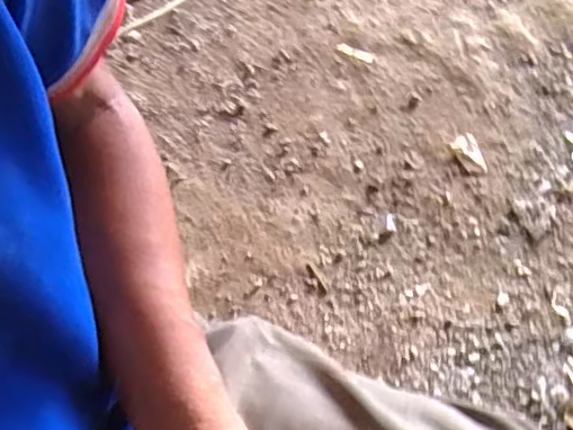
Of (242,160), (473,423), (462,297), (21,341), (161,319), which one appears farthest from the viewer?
(242,160)

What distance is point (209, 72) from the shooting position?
108.8 centimetres

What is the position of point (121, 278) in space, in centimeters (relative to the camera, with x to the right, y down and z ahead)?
(-9.7, 3.8, 42.0)

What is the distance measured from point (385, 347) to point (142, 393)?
0.481 m

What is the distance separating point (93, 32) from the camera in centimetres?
37.5

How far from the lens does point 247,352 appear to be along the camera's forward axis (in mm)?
517

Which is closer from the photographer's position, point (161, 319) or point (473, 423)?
point (161, 319)

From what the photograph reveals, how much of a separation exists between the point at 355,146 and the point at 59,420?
0.691m

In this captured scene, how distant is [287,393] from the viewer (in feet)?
1.608

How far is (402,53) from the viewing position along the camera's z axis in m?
1.092

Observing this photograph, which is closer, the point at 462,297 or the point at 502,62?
the point at 462,297

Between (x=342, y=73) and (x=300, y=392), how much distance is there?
68.7 cm

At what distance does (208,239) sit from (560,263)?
494 millimetres

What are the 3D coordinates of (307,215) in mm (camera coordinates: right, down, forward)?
(33, 1, 948)

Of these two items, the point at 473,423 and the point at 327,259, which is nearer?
the point at 473,423

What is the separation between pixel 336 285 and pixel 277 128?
0.906ft

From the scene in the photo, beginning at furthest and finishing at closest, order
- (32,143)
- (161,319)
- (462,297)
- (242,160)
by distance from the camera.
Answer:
(242,160)
(462,297)
(161,319)
(32,143)

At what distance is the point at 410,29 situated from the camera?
1.118m

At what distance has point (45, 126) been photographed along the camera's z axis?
0.997 feet

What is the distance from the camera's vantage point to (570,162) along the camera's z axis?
982 millimetres

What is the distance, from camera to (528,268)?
89.7 cm

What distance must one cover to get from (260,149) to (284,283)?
0.226 m

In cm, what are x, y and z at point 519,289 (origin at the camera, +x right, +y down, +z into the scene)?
(32.1, 10.3, 87.8)
